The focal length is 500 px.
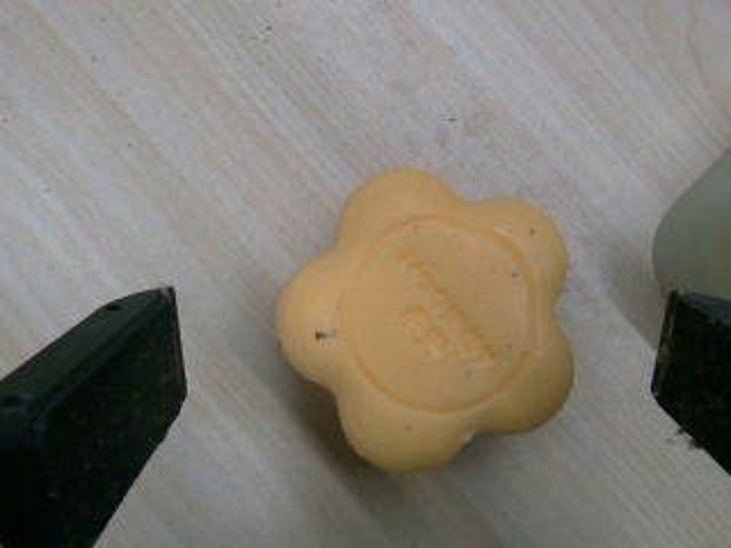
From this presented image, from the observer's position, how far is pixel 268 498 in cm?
12.8

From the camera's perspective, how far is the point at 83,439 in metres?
0.06

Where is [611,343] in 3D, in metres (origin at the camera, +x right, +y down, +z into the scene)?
(0.068, 0.019, 0.135)

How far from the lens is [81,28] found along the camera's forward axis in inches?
5.45

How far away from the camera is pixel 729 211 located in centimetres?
10.8

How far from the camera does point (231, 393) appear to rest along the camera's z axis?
130 mm

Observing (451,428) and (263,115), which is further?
(263,115)

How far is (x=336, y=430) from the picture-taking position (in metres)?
0.13

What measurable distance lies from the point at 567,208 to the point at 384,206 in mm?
63

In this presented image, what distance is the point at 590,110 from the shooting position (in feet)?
0.47

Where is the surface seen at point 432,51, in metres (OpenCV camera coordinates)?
(0.019, -0.064, 0.142)

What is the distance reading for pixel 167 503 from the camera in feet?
0.41

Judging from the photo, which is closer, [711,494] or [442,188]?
[442,188]

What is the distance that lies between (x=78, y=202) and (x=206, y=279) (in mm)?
41

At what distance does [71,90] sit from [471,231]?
11.6 centimetres

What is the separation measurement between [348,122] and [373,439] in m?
0.09

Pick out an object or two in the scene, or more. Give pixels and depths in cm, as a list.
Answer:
- orange flower-shaped soap bar [428, 320]: 9.8 cm
